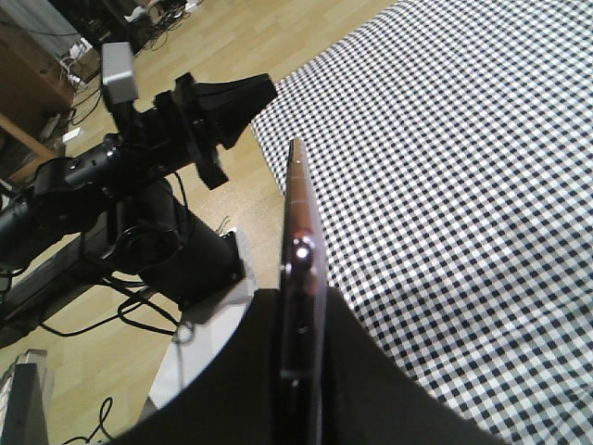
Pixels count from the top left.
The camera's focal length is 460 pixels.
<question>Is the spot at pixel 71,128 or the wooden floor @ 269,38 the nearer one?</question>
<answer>the wooden floor @ 269,38</answer>
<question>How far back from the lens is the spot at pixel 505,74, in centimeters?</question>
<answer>approximately 93 cm</answer>
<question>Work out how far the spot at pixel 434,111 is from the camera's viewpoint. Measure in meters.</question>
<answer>approximately 0.96 m</answer>
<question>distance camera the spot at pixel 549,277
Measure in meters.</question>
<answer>approximately 0.67 m</answer>
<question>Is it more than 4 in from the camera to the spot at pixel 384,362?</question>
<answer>no</answer>
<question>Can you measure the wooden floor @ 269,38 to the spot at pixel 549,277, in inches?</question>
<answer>approximately 88 in</answer>
